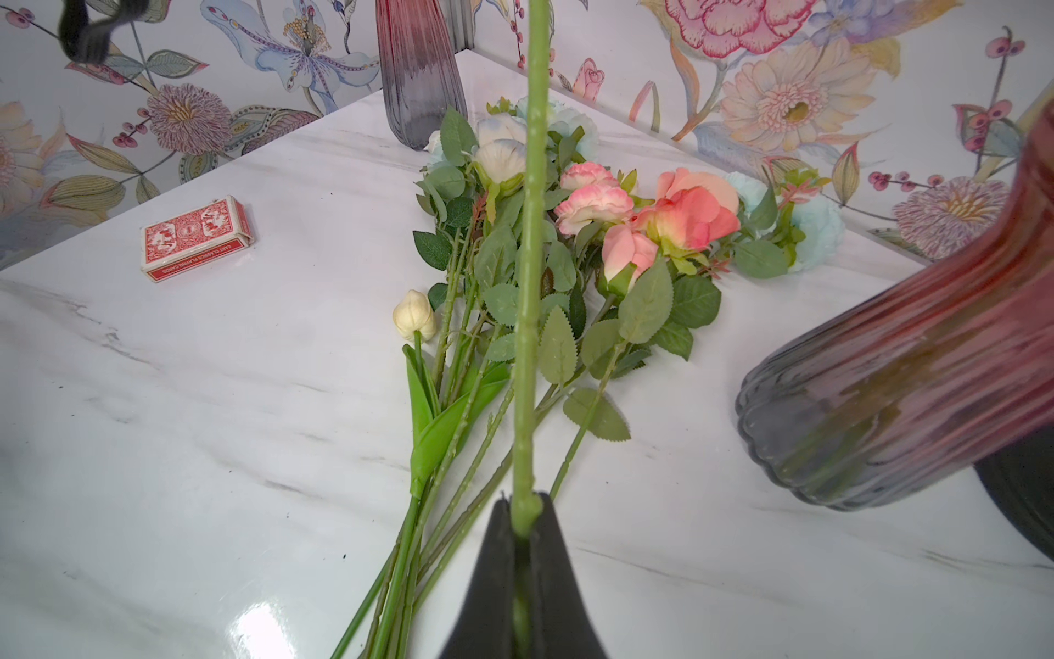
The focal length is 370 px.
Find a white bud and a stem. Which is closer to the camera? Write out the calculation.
White bud: pixel (415, 319), depth ≈ 30.5 cm
Stem: pixel (620, 346), depth ≈ 25.7 cm
Depths: 25.7 < 30.5
Answer: stem
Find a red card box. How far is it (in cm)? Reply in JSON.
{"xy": [192, 239], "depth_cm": 37.9}
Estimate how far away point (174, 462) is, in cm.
27.8
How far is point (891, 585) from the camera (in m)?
0.230
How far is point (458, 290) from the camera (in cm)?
32.3
